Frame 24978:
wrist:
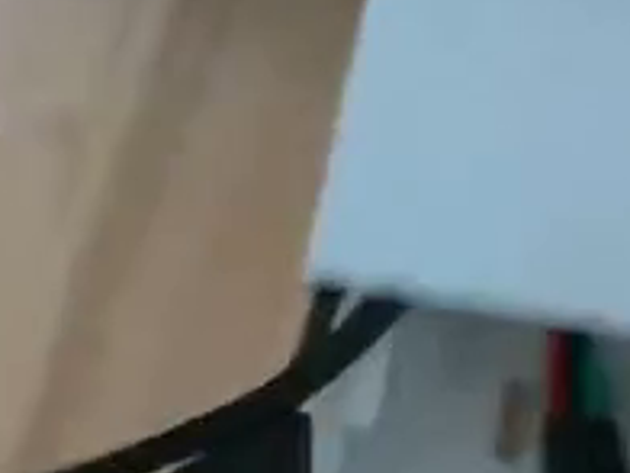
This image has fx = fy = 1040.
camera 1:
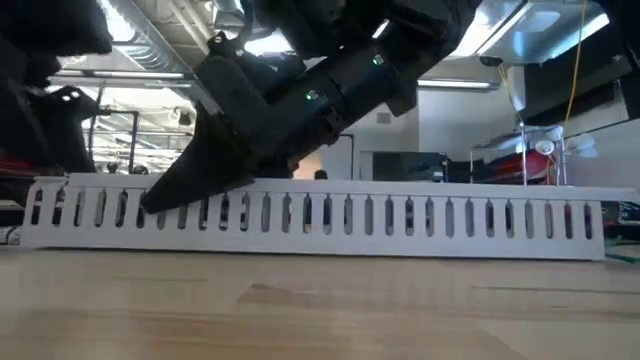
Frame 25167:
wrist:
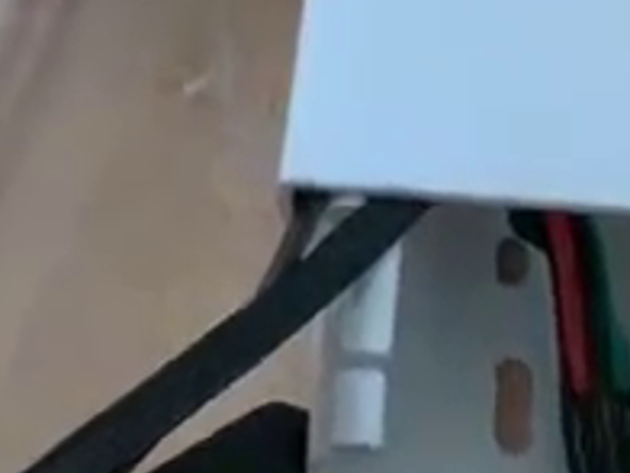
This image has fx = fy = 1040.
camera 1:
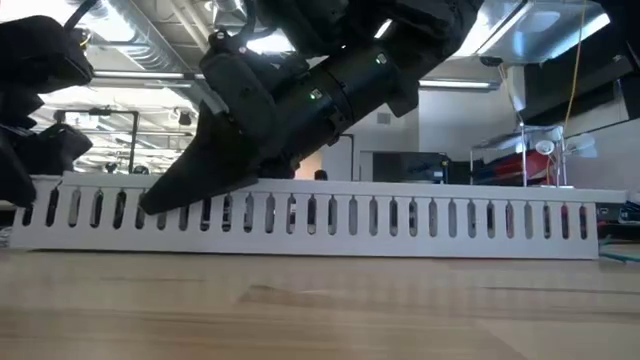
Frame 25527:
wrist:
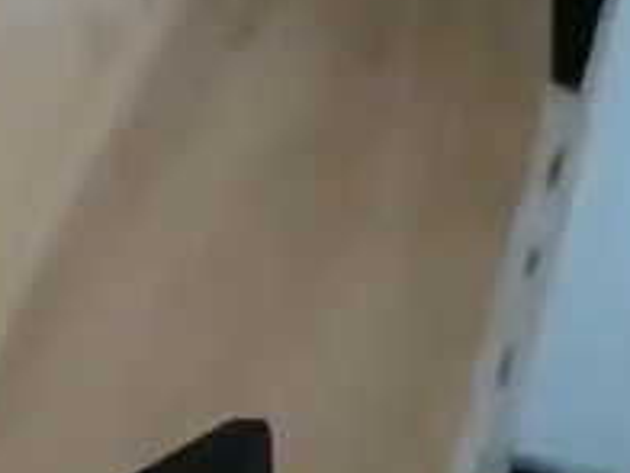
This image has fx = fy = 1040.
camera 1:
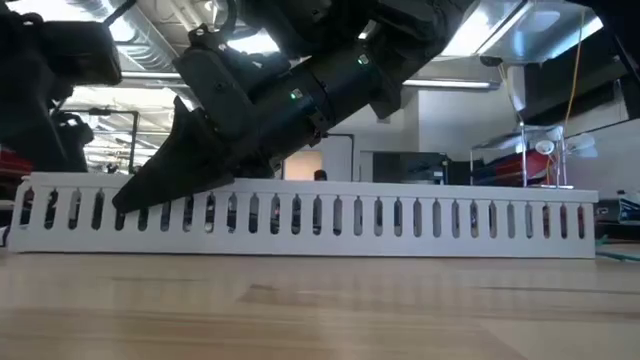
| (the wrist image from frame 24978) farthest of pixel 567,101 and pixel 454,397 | pixel 454,397 |
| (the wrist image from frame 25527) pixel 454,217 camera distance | 15.6cm |
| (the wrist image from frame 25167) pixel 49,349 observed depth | 16.0cm |
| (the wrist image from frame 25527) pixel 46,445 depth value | 14.2cm |
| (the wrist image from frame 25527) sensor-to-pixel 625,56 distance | 11.2cm |
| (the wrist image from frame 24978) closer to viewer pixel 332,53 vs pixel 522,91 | pixel 522,91 |
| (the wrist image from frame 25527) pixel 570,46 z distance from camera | 12.8cm |
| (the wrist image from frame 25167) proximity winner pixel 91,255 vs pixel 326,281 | pixel 326,281 |
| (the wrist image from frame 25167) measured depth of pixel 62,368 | 15.9cm |
